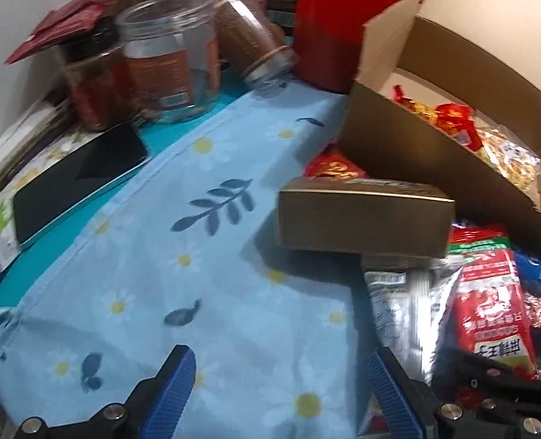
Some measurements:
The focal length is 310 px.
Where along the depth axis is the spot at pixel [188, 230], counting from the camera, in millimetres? 205
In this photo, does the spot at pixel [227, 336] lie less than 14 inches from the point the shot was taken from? Yep.
